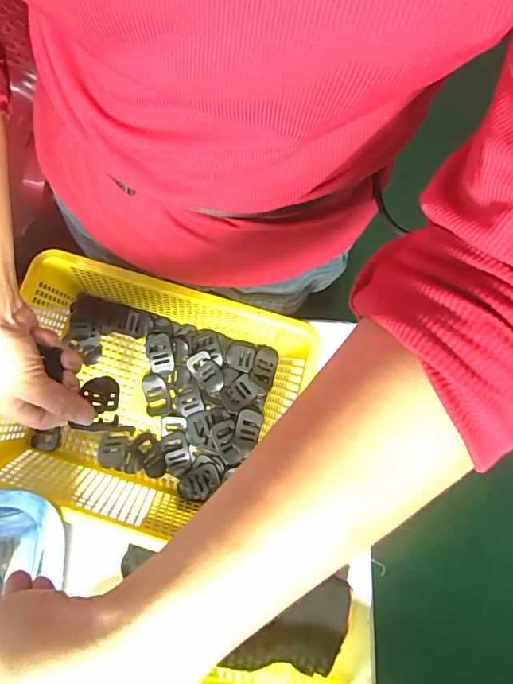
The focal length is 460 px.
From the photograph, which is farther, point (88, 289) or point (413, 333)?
point (88, 289)

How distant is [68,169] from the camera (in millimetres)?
322

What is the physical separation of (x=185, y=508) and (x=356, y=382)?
1.076 ft

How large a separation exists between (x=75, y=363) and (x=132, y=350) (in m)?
0.127

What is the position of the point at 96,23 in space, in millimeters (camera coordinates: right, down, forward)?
(-63, -126, 162)

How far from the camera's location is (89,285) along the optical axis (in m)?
0.434

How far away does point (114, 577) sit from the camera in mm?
460

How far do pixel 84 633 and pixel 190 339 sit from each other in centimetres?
32.2

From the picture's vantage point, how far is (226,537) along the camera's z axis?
0.559ft

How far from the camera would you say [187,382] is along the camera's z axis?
47.4cm

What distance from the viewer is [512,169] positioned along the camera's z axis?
0.153 m

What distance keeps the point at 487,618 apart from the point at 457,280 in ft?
6.362

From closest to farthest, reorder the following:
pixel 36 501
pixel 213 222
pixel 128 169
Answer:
pixel 128 169, pixel 213 222, pixel 36 501

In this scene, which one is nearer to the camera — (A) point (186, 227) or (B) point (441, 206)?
(B) point (441, 206)

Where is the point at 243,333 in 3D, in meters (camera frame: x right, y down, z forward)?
(-0.014, -0.010, 0.465)

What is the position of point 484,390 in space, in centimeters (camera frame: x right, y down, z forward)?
(7.4, 1.4, 16.3)

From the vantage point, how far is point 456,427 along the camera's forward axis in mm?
167

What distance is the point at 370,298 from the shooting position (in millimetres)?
199

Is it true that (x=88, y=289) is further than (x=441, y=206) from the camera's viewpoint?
Yes

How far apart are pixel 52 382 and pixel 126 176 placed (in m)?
0.160

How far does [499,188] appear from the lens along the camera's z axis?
16.1 cm

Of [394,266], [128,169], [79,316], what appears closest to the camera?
[394,266]

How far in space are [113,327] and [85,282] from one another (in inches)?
2.31
